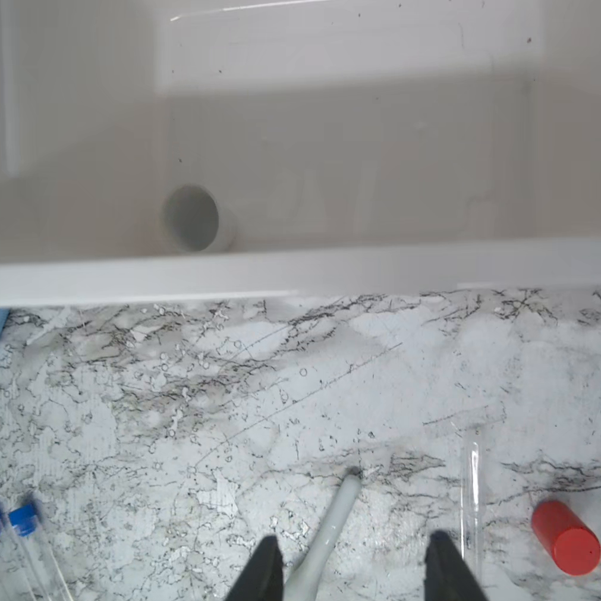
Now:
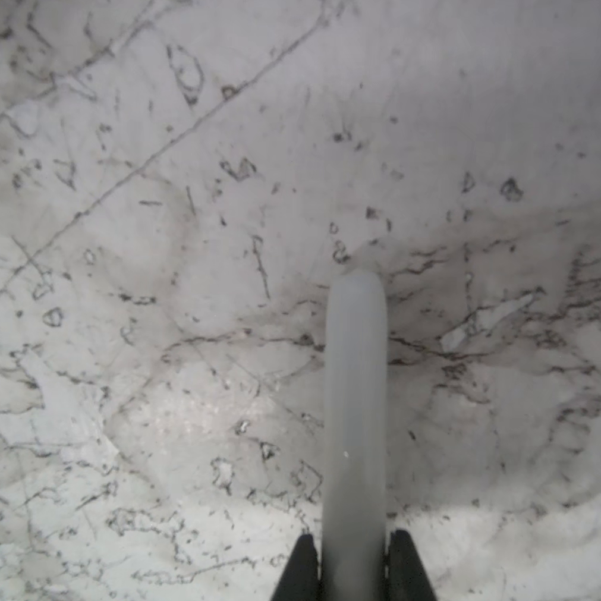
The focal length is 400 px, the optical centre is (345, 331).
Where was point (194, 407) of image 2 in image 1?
[268, 495]
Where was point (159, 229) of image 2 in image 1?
[268, 435]
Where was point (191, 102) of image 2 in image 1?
[284, 403]
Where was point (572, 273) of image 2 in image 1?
[391, 461]
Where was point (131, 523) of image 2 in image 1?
[235, 541]
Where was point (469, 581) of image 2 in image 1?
[363, 581]
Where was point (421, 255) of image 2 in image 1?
[345, 451]
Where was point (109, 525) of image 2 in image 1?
[227, 541]
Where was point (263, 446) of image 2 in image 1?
[289, 512]
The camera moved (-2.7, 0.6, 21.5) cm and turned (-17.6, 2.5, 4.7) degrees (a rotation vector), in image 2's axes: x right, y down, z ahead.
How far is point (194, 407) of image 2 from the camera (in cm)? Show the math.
Same point in image 1: (268, 495)
Lens distortion: small, but non-square pixels can throw off triangulation
Depth ≈ 10.2 cm
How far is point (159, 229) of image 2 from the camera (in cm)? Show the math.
Same point in image 1: (268, 435)
Lens distortion: small, but non-square pixels can throw off triangulation
Depth ≈ 8.9 cm
